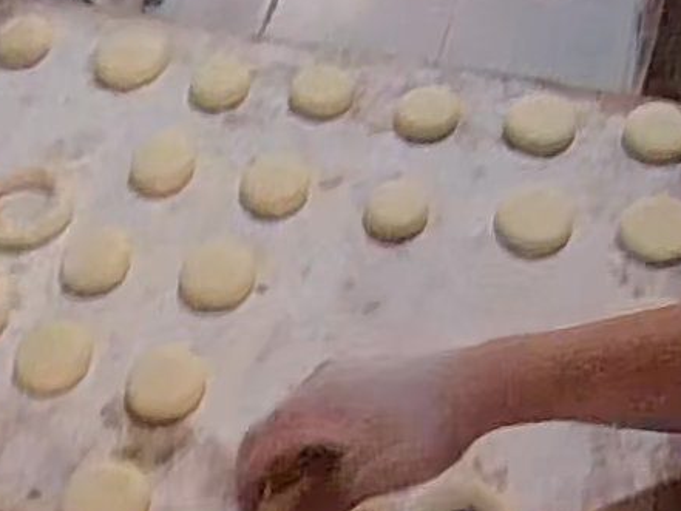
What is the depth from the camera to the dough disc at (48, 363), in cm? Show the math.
Edges: (14, 358), (92, 358)
Actual size parallel to the image plane ~ 4.9 cm
Size in pixels = 92 - 14 = 78 px
Focal length ~ 970 px
Distance from the camera = focal length * actual size / size in pixels = 970 * 4.9 / 78 = 60.9 cm
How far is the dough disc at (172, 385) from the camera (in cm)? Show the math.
Edges: (125, 386), (206, 386)
Actual size parallel to the image plane ~ 5.0 cm
Size in pixels = 206 - 125 = 81 px
Distance from the camera = focal length * actual size / size in pixels = 970 * 5.0 / 81 = 59.9 cm
